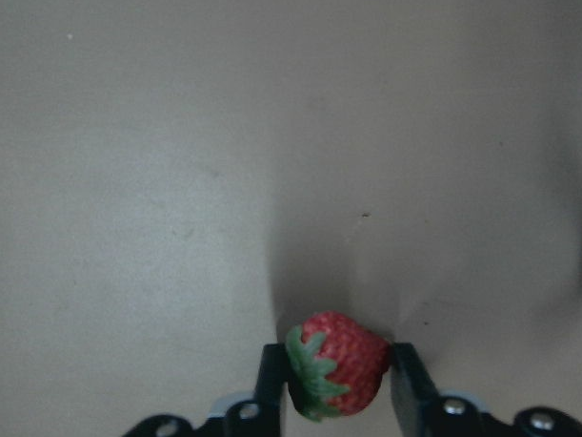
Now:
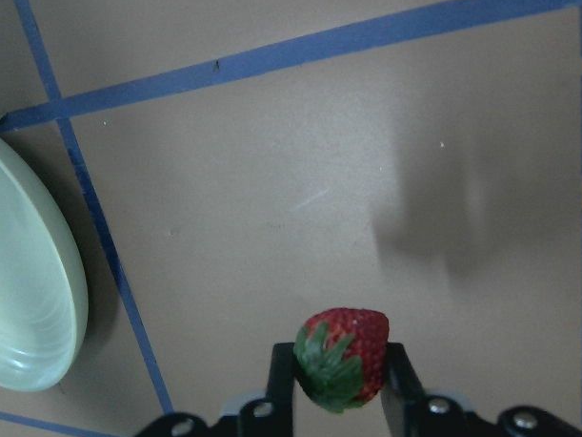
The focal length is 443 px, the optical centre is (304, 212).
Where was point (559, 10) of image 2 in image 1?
out of view
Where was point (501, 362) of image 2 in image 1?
out of view
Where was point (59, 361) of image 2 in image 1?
out of view
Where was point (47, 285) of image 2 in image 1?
out of view
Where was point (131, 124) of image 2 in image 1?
out of view
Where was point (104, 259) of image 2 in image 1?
out of view
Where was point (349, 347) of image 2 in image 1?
moved
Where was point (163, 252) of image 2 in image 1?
out of view
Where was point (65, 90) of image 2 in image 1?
out of view
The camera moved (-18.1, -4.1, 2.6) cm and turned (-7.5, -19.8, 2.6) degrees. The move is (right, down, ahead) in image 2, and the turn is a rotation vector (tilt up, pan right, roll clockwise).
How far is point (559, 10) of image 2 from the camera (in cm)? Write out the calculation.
Same point in image 1: out of view, so can't triangulate
Depth ≈ 13.8 cm
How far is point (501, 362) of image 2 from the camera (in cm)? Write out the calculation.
Same point in image 1: out of view, so can't triangulate
Depth ≈ 19.0 cm
